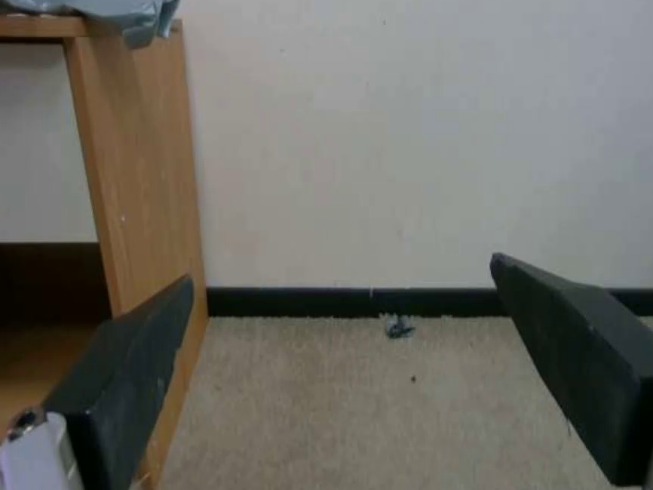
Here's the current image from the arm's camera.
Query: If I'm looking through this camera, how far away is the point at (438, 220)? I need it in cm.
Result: 77.3 cm
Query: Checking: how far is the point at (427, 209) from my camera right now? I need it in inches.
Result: 30.0 in
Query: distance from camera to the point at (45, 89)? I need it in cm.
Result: 32.8 cm
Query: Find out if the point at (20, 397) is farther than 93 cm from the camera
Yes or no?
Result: No
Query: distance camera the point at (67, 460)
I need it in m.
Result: 0.069 m
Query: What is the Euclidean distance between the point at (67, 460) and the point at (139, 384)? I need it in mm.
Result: 22 mm
